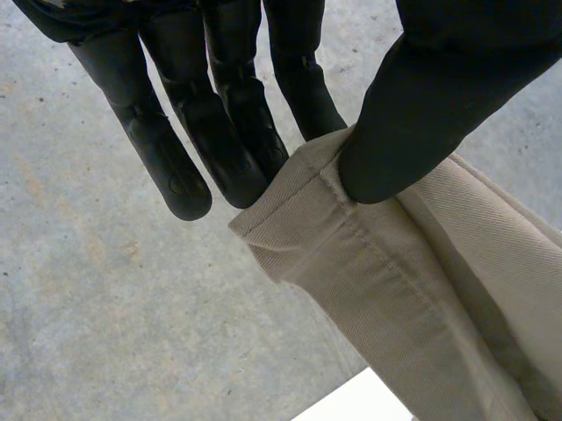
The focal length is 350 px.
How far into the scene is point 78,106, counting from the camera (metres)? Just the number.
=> 0.654
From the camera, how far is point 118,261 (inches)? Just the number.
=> 24.3
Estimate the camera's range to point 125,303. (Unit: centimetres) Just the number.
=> 60.7
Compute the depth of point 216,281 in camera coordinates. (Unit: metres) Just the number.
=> 0.642
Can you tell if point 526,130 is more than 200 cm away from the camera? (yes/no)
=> no
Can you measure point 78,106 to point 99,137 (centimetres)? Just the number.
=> 7.3
